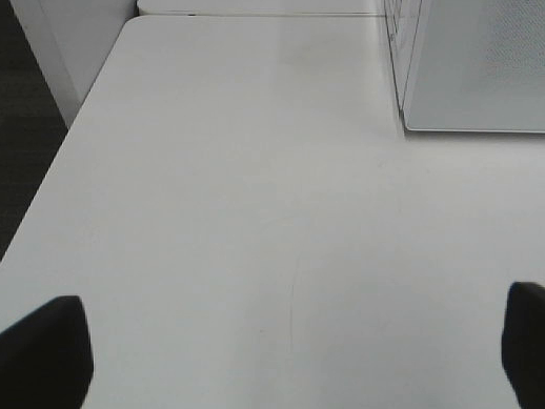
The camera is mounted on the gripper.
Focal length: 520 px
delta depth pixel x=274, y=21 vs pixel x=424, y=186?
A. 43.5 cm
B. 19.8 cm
B
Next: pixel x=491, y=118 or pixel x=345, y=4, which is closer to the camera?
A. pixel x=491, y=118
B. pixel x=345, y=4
A
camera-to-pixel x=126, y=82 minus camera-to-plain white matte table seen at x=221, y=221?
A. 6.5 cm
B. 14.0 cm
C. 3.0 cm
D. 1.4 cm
B
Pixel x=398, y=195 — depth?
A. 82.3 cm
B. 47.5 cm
B
